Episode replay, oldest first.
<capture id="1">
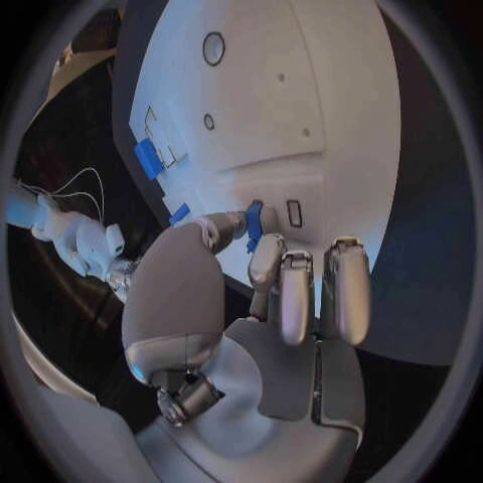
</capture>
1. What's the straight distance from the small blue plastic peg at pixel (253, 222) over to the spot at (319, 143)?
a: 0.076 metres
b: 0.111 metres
a
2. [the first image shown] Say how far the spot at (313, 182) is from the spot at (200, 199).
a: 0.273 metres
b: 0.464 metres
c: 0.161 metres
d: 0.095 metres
c
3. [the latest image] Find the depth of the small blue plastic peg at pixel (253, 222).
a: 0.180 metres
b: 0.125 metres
b
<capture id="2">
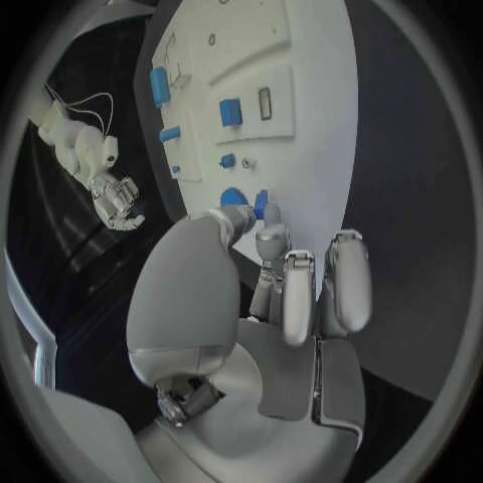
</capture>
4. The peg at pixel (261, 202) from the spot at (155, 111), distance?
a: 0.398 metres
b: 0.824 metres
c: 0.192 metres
a
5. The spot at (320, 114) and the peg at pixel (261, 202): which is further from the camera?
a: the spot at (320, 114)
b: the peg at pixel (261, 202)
b
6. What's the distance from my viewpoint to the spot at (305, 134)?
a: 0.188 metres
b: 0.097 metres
b
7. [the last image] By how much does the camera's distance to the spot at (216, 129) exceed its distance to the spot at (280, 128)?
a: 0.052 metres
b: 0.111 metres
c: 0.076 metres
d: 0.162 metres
a
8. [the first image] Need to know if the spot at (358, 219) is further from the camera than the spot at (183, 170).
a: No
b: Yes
a
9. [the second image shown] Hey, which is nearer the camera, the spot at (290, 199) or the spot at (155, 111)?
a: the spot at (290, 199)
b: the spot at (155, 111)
a
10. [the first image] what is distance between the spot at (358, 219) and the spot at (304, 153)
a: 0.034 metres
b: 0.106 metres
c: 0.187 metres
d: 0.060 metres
d
